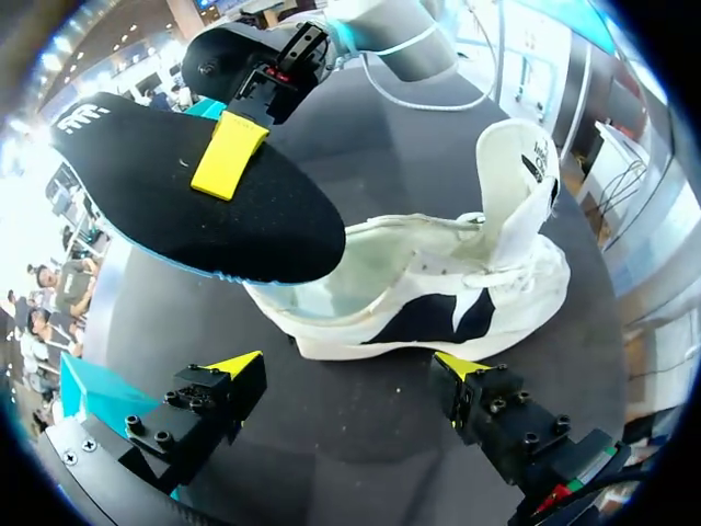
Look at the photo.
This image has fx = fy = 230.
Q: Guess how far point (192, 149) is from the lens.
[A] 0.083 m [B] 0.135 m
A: A
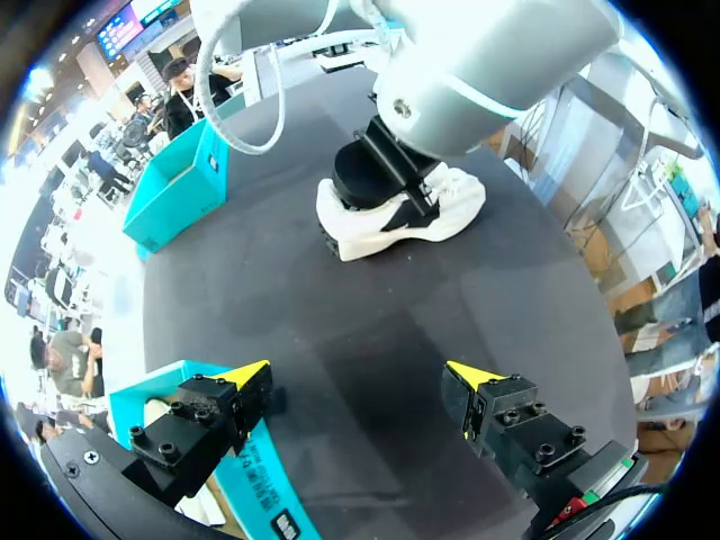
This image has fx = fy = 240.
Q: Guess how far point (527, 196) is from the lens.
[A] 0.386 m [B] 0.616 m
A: A
